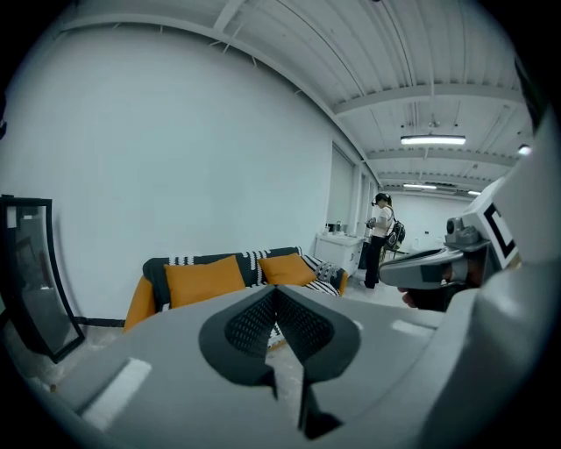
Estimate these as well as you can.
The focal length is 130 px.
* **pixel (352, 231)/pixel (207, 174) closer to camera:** Pixel (207, 174).
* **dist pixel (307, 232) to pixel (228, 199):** 3.7 feet.
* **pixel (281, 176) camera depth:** 4.5 feet.
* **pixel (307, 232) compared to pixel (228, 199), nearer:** Pixel (228, 199).
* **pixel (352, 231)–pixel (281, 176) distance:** 8.9 feet.
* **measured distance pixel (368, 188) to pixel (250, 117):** 12.7 feet.
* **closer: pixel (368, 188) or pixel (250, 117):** Pixel (250, 117).
